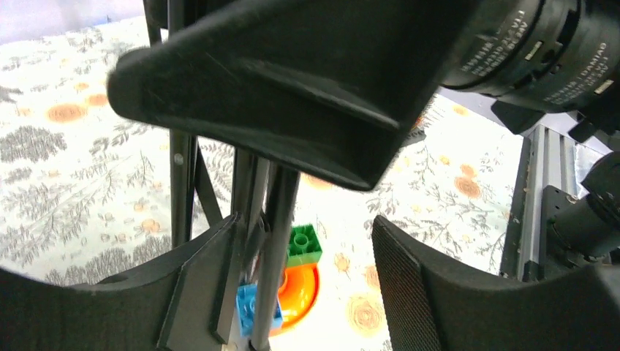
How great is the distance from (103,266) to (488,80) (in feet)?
1.01

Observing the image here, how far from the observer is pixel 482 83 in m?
0.13

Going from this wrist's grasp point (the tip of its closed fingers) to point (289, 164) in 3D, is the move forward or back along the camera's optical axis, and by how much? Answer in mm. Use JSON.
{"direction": "back", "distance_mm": 53}

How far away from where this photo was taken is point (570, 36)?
0.12m

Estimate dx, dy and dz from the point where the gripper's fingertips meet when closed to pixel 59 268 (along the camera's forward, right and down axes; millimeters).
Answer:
(108, -207, 55)

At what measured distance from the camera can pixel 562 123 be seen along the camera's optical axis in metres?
0.61

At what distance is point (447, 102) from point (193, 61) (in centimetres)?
61.9

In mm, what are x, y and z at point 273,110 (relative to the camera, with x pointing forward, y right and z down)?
(91, -11, -20)

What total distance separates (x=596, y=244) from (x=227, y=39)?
47.5cm

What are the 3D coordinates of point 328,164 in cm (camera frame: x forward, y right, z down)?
(9.9, 0.5, -0.4)

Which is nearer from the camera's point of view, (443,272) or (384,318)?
(443,272)

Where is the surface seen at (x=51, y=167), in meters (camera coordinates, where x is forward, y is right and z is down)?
(0.321, -0.268, -0.012)

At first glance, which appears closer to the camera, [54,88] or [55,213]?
[55,213]

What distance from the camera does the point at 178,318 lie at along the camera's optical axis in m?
0.08

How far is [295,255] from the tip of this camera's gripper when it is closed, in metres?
0.14

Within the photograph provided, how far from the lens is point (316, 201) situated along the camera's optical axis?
36.7 centimetres

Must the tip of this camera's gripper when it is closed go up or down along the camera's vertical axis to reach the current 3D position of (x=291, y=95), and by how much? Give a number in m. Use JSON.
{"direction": "up", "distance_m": 0.042}

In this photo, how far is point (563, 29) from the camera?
0.12 m

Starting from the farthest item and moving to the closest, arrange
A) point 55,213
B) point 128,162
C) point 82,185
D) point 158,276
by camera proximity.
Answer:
point 128,162 → point 82,185 → point 55,213 → point 158,276

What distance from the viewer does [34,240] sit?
268 millimetres

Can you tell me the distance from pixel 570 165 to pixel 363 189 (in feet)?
2.06

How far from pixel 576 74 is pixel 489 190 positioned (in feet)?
1.16

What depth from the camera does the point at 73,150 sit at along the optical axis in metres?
0.34

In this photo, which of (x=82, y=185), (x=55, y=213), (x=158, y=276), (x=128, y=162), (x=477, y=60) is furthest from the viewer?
(x=128, y=162)

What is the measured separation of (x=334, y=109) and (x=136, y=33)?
58.7 centimetres

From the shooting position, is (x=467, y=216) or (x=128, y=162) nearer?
(x=128, y=162)

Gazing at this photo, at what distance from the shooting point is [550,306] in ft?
0.14
